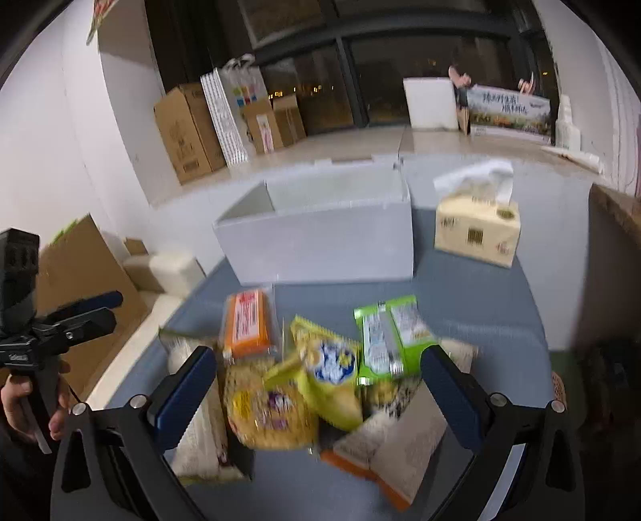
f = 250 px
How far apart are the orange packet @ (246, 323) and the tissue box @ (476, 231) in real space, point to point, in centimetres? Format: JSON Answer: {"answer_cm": 34.4}
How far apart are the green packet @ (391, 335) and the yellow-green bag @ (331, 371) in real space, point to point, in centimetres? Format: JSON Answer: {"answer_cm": 6.1}
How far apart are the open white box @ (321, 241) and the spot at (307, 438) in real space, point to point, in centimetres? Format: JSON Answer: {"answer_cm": 23.5}
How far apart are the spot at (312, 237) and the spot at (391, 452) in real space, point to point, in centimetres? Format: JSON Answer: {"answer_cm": 26.1}
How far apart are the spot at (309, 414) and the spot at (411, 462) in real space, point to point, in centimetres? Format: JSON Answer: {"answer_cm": 10.2}
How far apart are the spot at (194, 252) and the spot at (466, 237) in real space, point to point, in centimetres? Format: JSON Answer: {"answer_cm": 88.9}
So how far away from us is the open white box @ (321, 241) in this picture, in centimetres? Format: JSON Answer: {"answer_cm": 32.2}
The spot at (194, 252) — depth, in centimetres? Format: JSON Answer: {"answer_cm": 86.8}
